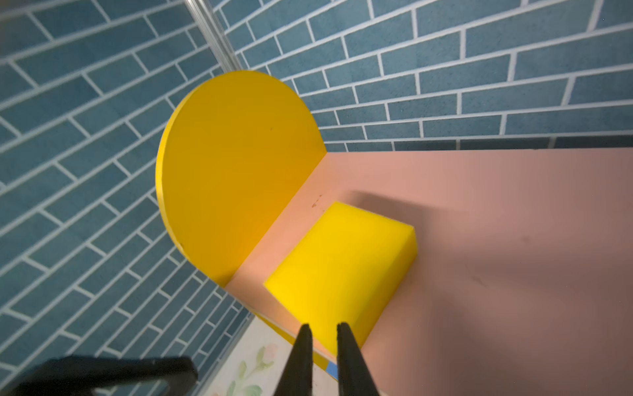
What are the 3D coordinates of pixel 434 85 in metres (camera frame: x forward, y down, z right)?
(0.375, -0.191, 0.189)

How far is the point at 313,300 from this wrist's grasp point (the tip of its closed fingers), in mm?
40

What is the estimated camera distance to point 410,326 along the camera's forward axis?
131 mm

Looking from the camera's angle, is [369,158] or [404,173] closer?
[404,173]

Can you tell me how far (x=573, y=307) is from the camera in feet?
0.363

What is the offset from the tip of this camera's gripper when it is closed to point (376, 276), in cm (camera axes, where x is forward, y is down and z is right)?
(3.5, -1.3, 3.3)

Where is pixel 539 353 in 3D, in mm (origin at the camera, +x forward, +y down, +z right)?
(104, 64, 102)

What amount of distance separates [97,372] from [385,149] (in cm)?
52.1

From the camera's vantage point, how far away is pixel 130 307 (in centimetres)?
47.3

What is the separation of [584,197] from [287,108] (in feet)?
0.820

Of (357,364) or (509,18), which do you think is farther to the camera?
(509,18)

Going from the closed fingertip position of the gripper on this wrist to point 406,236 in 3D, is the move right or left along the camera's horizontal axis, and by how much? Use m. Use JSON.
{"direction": "right", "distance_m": 0.054}

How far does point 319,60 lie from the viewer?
1.486ft

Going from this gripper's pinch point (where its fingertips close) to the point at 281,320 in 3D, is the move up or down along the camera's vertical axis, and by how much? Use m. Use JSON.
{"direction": "down", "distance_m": 0.026}

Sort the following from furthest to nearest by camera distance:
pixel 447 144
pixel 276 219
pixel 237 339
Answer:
1. pixel 237 339
2. pixel 447 144
3. pixel 276 219

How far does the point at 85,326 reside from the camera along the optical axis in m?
0.423

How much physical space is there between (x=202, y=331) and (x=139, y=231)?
1.019ft

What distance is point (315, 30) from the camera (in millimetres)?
416

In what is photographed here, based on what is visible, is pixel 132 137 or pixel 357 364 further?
pixel 132 137

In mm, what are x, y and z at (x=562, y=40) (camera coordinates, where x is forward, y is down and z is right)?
(271, -191, 292)

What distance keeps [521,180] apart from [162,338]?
28.13 inches

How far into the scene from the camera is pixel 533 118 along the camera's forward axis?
336 millimetres

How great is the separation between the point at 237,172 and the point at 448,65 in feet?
1.164

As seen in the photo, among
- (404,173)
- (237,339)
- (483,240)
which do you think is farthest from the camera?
(237,339)

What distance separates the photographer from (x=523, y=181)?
16.9cm

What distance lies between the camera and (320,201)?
9.51 inches

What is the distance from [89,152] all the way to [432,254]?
0.559 metres
